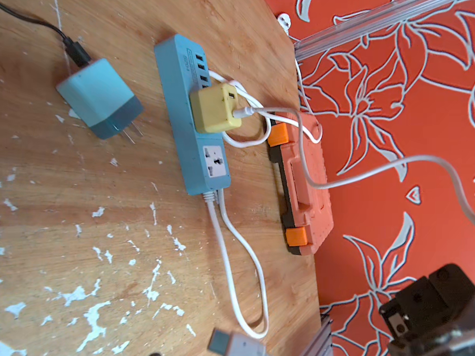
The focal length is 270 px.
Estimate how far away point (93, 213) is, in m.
0.213
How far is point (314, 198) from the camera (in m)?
0.558
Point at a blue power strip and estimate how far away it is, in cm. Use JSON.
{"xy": [182, 58], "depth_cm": 28.1}
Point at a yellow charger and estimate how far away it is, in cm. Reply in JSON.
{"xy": [213, 100], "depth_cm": 27.0}
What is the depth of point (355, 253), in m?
0.727
